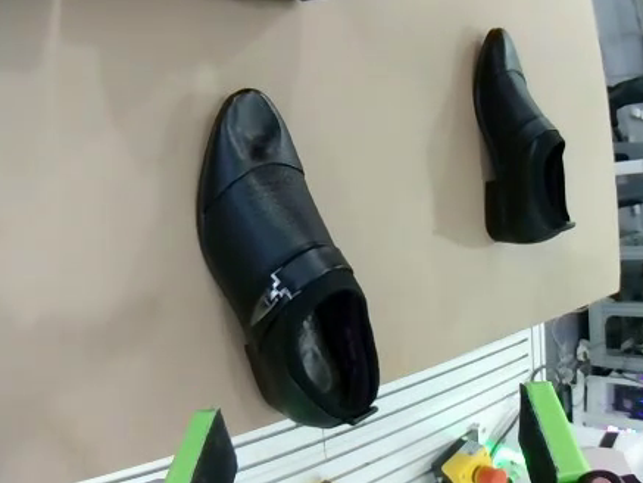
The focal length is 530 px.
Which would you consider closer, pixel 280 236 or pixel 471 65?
pixel 280 236

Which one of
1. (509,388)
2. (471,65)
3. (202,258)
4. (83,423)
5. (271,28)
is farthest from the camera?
(509,388)

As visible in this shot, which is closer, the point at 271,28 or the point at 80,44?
the point at 80,44

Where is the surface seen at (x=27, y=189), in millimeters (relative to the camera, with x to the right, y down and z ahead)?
(-208, -38, 338)

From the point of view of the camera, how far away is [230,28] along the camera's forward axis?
43.4 cm

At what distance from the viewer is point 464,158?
61.1 centimetres

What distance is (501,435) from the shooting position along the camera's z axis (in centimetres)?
86.0

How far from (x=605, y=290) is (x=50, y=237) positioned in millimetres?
851

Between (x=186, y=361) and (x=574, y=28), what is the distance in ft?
2.662

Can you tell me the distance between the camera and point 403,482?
0.735 meters

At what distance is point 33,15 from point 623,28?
3.792m

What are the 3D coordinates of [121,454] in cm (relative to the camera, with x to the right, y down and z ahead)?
(-15.7, 16.1, 37.2)

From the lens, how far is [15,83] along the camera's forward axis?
330 millimetres

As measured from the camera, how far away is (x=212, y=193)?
0.400 metres

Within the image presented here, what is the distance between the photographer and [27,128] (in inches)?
13.26

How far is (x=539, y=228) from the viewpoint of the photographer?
587mm

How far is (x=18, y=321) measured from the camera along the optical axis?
0.332 m

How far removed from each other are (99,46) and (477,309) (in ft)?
1.629

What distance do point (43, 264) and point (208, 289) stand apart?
0.133 meters

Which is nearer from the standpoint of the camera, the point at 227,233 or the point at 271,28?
the point at 227,233

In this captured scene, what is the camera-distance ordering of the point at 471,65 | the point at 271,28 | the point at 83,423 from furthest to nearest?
the point at 471,65
the point at 271,28
the point at 83,423

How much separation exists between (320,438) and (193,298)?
0.329 m

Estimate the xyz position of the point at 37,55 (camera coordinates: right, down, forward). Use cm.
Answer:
(-21.0, -13.6, 33.9)
